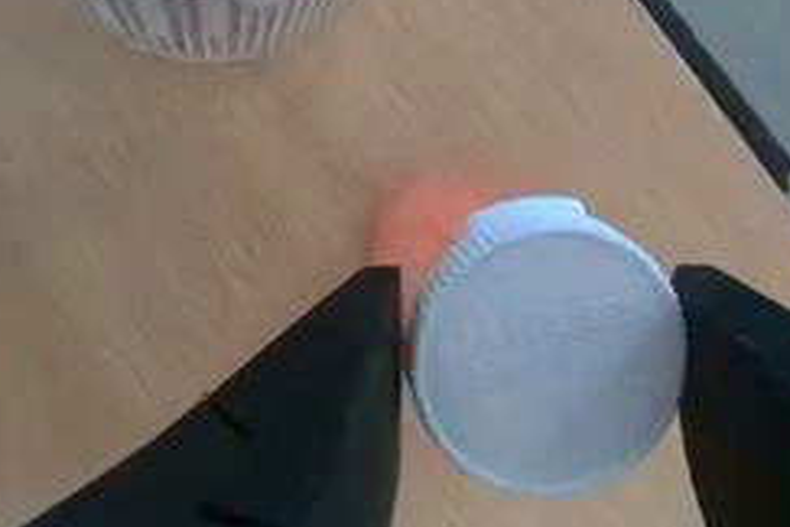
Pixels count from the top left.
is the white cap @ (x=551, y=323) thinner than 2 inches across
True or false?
True
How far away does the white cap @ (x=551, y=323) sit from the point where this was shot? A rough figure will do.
Approx. 0.10 metres
